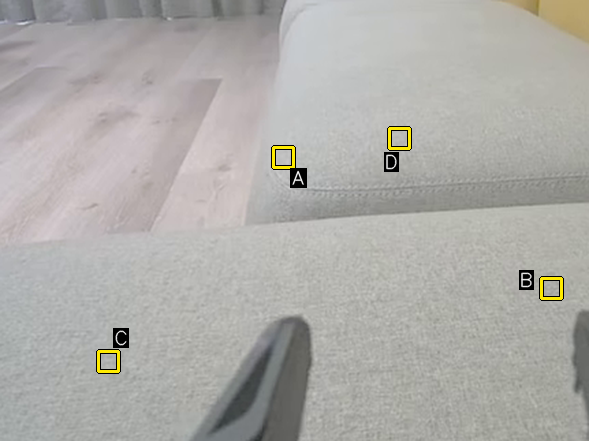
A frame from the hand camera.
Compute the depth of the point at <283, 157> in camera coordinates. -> The distance between the lens and the point at <283, 157> is 719 mm.
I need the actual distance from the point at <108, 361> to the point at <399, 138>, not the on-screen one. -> The distance from the point at <108, 361> to the point at <399, 138> is 426 mm.
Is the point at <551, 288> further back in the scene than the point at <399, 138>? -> No
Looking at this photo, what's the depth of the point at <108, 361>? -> The estimated depth of the point at <108, 361> from the camera is 350 mm.
